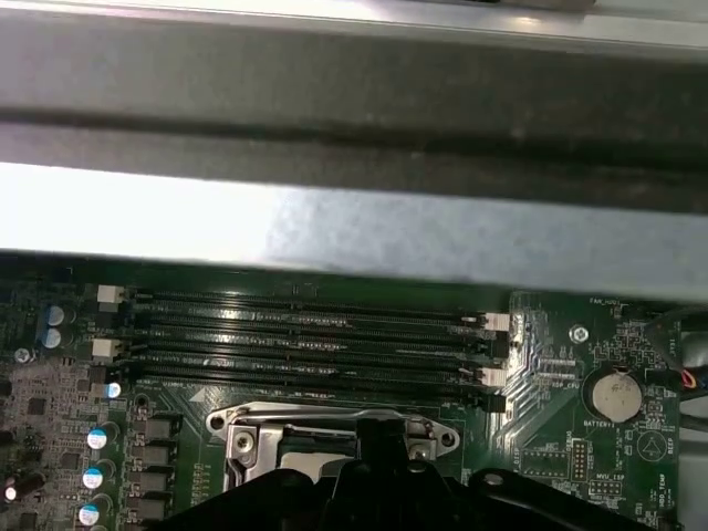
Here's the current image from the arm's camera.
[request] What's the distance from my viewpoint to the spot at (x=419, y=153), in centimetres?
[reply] Measured from the camera, the spot at (x=419, y=153) is 3.4 cm away.
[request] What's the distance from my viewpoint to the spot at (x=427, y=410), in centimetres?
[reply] Measured from the camera, the spot at (x=427, y=410) is 17.8 cm away.
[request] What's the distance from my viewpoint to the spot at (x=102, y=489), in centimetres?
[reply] Measured from the camera, the spot at (x=102, y=489) is 17.5 cm away.
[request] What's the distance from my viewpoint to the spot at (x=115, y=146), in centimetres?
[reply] Measured from the camera, the spot at (x=115, y=146) is 3.4 cm away.
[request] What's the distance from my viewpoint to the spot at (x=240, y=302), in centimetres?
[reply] Measured from the camera, the spot at (x=240, y=302) is 18.0 cm away.
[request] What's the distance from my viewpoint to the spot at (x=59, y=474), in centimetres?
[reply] Measured from the camera, the spot at (x=59, y=474) is 17.6 cm away.
